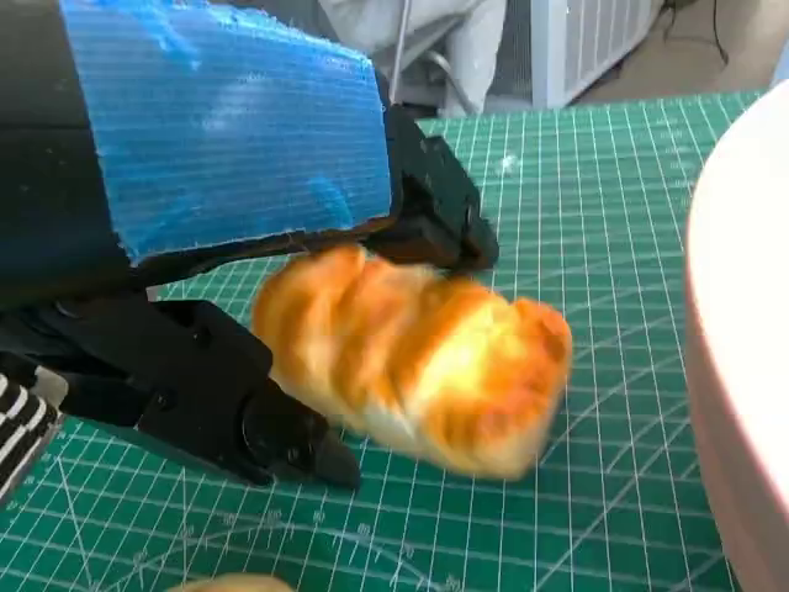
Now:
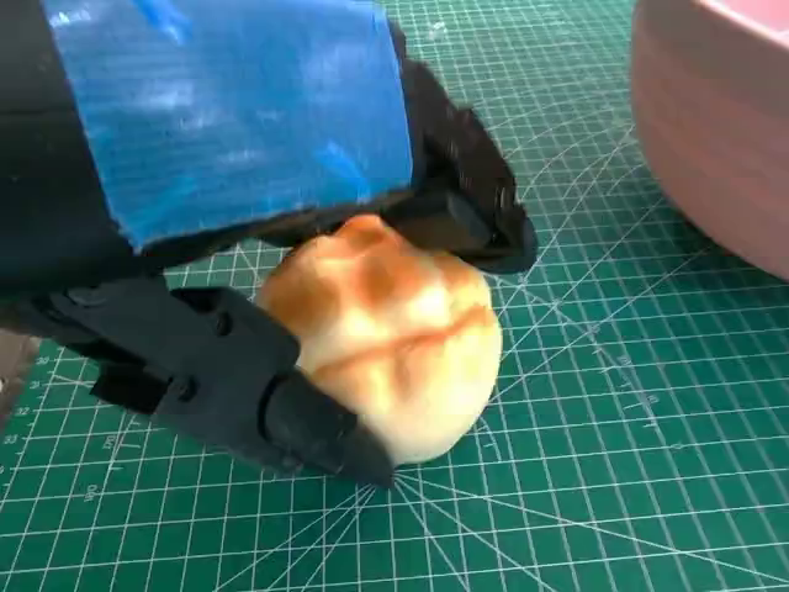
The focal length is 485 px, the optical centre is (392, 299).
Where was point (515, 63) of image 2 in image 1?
[602, 215]
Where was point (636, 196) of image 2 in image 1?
hidden
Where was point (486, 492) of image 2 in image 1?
out of view
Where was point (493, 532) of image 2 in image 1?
out of view
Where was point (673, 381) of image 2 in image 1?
out of view
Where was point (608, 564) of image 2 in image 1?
out of view
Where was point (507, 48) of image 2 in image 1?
[595, 190]
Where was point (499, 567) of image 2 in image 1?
out of view
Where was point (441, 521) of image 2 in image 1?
out of view
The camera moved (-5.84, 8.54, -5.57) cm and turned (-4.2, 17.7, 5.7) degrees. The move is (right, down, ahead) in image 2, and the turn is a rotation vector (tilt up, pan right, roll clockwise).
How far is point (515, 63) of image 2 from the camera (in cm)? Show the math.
In image 1: (602, 215)
Lens distortion: small
Corrected for the turn = (602, 215) rotated by (4.2, -17.7, -5.7) degrees = (432, 173)
Disparity in y = 173 - 63 = 110 px
Pixels from centre = 173 - 299 = -126 px
Depth = (focal length * move down - pixels from centre * move ahead) / disparity = (485 * 8.54 - (-126) * (-5.57)) / 110 = (4141.9 - 701.82) / 110 = 3440.08 / 110 = 31.3 cm
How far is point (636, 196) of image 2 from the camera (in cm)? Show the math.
In image 1: hidden, so can't triangulate
Depth: about 22.7 cm
